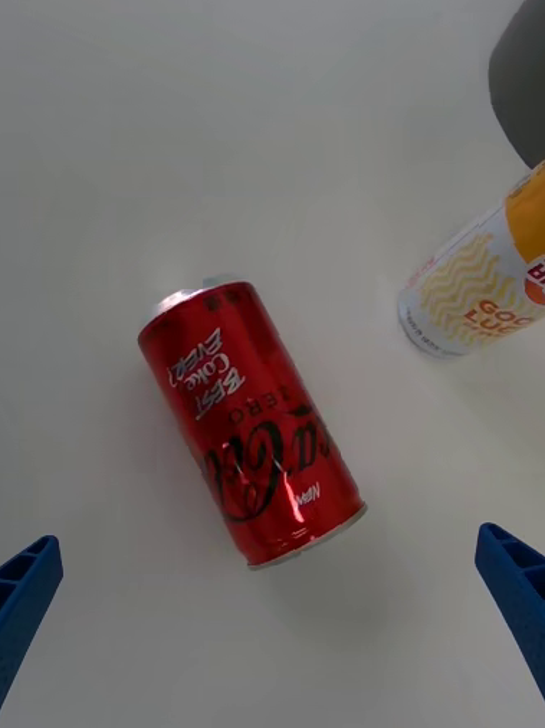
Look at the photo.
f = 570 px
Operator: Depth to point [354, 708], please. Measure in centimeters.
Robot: Point [354, 708] sits about 23.2 centimeters away.
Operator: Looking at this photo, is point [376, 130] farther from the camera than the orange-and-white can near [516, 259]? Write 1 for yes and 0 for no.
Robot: 1
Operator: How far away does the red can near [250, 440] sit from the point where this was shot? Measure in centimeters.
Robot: Depth: 19.9 centimeters.
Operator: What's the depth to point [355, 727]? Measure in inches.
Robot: Point [355, 727] sits about 9.1 inches away.
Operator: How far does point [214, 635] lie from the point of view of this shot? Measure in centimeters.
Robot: It's 22.4 centimeters away.
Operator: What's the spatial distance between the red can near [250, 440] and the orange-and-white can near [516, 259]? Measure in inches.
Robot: Roughly 4.8 inches in a straight line.
